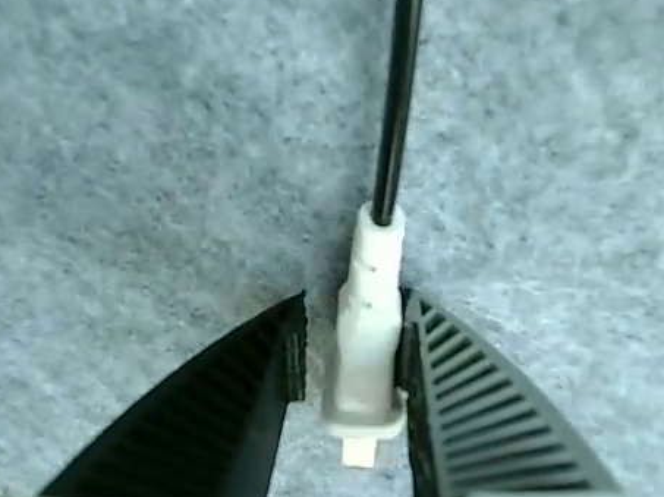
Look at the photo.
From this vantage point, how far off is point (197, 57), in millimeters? 95
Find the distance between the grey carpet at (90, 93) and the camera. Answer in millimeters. 103
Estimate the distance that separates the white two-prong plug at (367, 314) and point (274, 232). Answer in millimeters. 21
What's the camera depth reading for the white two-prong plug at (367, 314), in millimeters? 112
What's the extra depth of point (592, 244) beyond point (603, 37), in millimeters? 21
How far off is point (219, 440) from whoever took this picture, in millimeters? 93
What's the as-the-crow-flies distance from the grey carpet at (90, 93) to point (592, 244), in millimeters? 82
